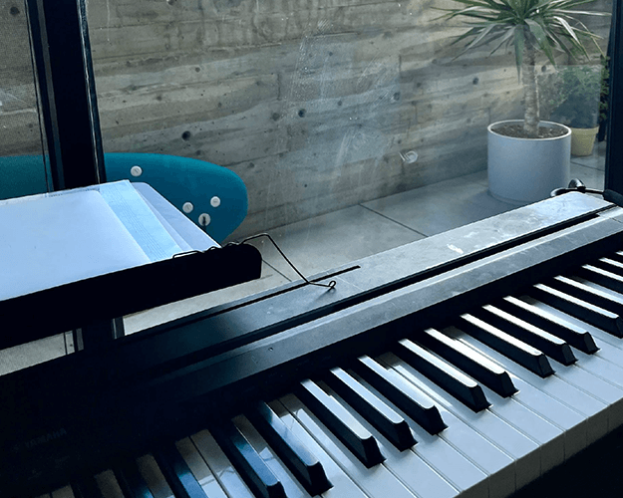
estimated depth of the black piano key at x=549, y=323 - 0.74 m
depth excess of the point at x=169, y=183 over the white piano key at x=486, y=429 - 0.10 m
range the white piano key at x=486, y=429 to the black piano key at x=549, y=323 - 0.12 m
measured depth of the point at x=206, y=364 - 0.68 m
the point at x=51, y=371 depth (from camera) - 0.66 m
distance from the point at x=169, y=183 to the point at x=51, y=371 - 0.16 m
